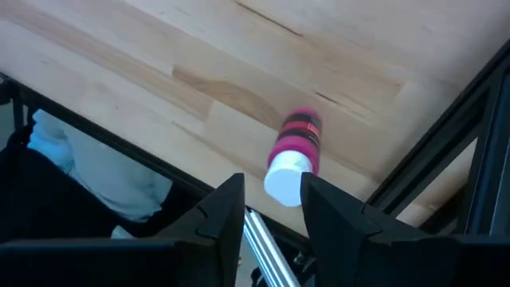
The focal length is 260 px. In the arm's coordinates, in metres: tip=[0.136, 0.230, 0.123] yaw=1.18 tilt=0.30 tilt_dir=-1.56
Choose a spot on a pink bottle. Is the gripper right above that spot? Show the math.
Pink bottle: pixel (292, 155)
Where the gripper would land: (308, 95)
Offset right in the picture ≈ 0.000 m
Offset up in the picture ≈ -0.013 m
Picture right, in the arm's axes = (cos(yaw), sin(yaw)) = (cos(1.18), sin(1.18)) = (0.381, 0.925)
Picture up, in the arm's axes = (-sin(yaw), cos(yaw)) = (-0.925, 0.381)
Move = offset right × picture right + offset up × picture up = 0.000 × (0.381, 0.925) + (-0.013) × (-0.925, 0.381) = (0.012, -0.005) m
Goal = tip + move = (0.136, 0.230) + (0.012, -0.005) = (0.148, 0.225) m
Length of the move = √(0.012² + (-0.005)²) = 0.013 m
Lined up (within 0.02 m)? 0.013 < 0.02, so yes
